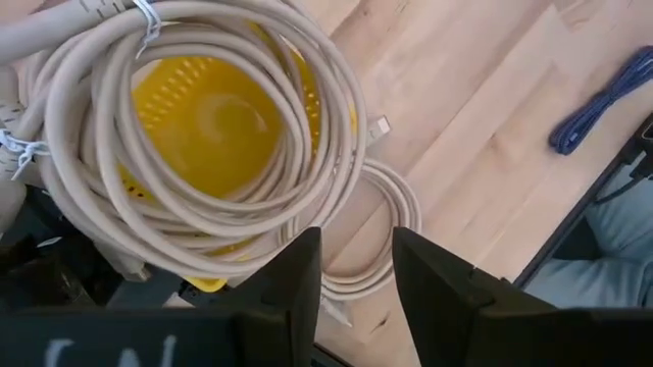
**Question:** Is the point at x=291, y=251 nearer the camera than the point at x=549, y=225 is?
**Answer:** Yes

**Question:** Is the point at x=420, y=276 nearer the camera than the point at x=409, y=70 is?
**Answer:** Yes

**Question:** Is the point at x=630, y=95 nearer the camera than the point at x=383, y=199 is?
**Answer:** No

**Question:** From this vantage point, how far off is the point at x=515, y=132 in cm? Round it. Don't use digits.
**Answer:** Thirty-five centimetres

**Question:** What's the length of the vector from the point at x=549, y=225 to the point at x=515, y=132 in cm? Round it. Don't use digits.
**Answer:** Thirteen centimetres

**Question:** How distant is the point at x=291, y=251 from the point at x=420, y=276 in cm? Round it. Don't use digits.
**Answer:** Three centimetres

